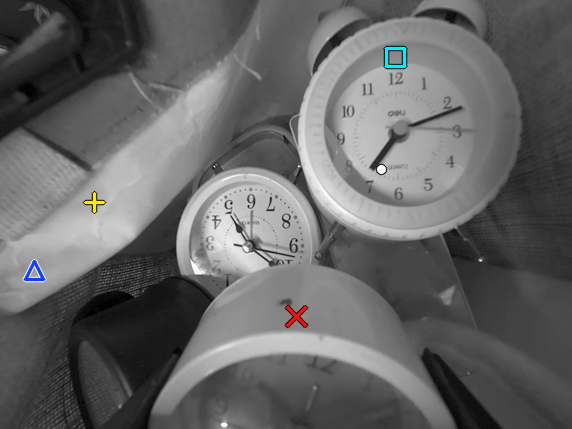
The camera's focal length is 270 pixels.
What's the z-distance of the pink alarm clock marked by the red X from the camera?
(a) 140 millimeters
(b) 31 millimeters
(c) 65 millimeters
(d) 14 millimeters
(c) 65 millimeters
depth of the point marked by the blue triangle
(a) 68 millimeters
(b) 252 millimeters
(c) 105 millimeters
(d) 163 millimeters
(c) 105 millimeters
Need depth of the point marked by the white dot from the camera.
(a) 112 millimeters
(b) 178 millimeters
(a) 112 millimeters
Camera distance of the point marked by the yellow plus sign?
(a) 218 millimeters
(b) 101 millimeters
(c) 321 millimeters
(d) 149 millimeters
(b) 101 millimeters
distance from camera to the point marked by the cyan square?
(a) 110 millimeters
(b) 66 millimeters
(a) 110 millimeters
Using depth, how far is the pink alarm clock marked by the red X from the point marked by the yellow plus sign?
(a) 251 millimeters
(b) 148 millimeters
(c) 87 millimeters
(c) 87 millimeters
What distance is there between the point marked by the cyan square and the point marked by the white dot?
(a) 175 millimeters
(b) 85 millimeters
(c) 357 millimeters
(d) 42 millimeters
(d) 42 millimeters
